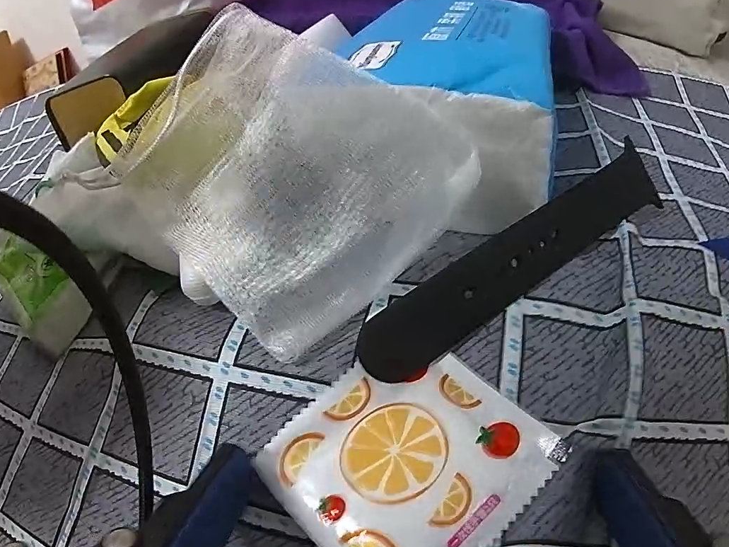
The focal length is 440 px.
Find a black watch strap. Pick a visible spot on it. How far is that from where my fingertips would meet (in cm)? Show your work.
Where the fingertips would meet: pixel (427, 449), depth ≈ 12.9 cm
Black watch strap: pixel (508, 266), depth ≈ 13.7 cm
Forward = object depth − fingertip depth = 13.7 − 12.9 = 0.8 cm
Right of the fingertips ≈ 2.6 cm
Down from the fingertips ≈ -5.7 cm
Total distance = √(forward² + right² + down²) = √(0.8² + 2.6² + (-5.7)²) = 6.3 cm
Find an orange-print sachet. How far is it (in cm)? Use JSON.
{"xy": [409, 485], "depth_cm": 10.4}
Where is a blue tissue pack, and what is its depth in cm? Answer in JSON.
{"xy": [459, 47], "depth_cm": 12.9}
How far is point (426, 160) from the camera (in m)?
0.123
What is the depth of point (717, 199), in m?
0.174
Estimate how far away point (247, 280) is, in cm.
12.5
